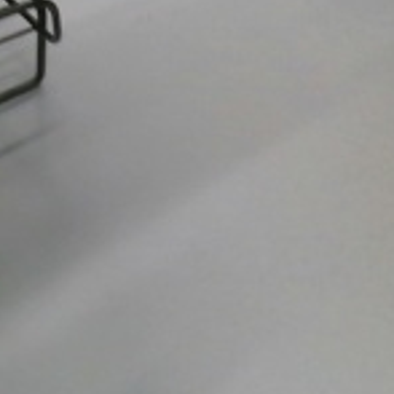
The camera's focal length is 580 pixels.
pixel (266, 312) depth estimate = 0.204 m
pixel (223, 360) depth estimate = 0.189 m
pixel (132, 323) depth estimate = 0.190 m
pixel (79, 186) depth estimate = 0.223 m
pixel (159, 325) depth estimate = 0.192 m
